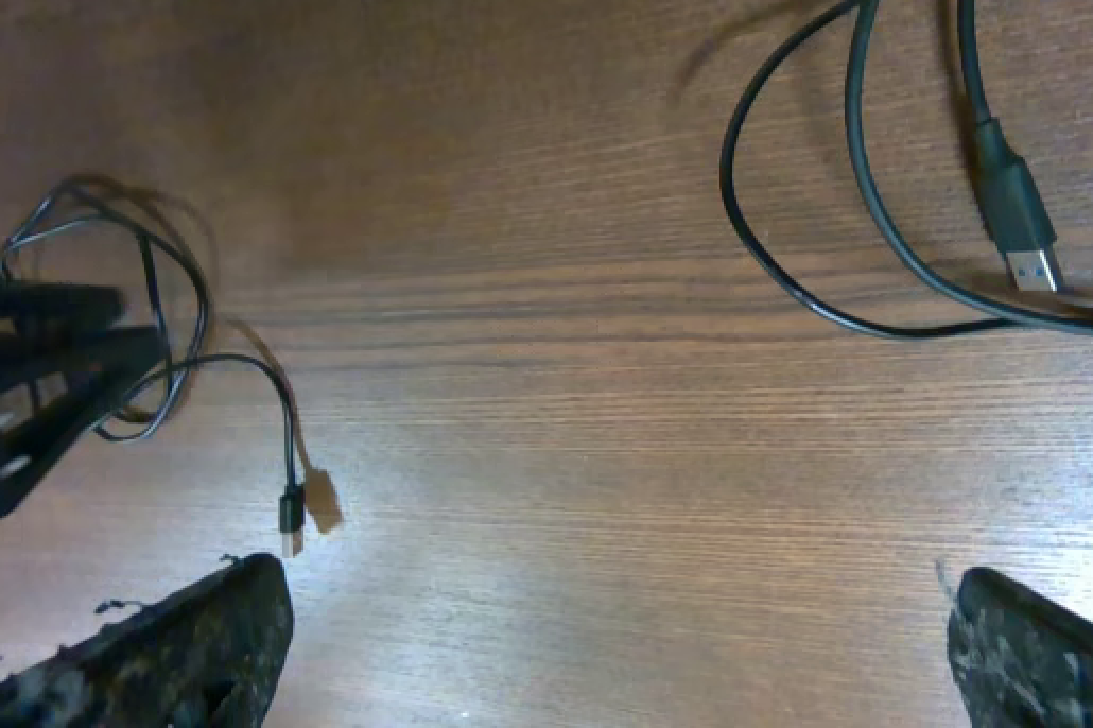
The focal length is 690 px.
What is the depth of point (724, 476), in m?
0.248
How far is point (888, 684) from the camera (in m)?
0.249
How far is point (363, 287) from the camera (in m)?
0.277
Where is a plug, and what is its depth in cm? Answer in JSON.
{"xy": [1011, 206], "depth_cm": 18.6}
